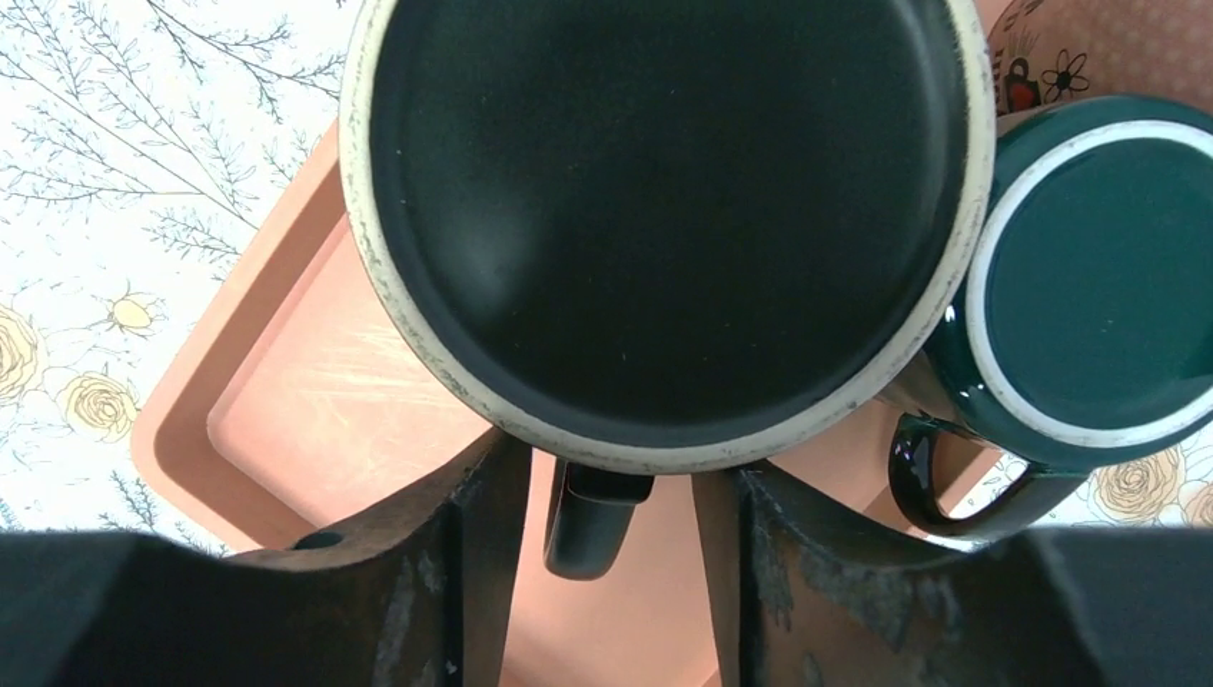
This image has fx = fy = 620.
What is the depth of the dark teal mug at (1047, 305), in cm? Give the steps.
True size ≈ 9.3 cm
Endpoints: (1047, 110), (1047, 511)
Size in pixels = 511 − 110 = 401 px
Depth = focal length × true size ÷ size in pixels = 620 × 9.3 ÷ 401 = 14.4 cm
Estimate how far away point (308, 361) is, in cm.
21.0
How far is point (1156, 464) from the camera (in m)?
0.250
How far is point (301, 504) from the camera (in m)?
0.218
